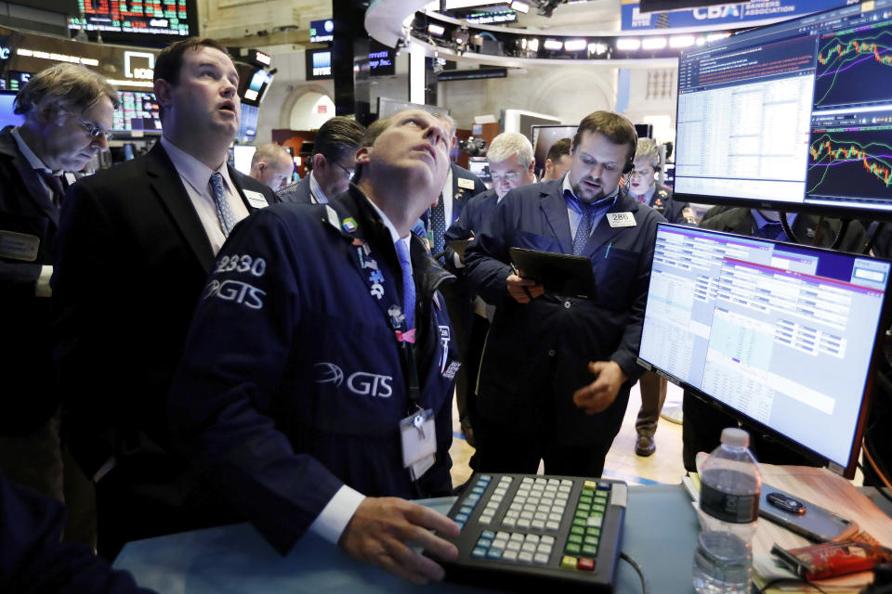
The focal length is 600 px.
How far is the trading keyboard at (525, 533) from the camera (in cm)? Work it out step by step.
Endpoints: (447, 513), (625, 513)
Real size ≈ 28.1 cm
Size in the image = 625 - 447 = 178 px
Depth = focal length * real size / size in the image = 600 * 28.1 / 178 = 94.7 cm
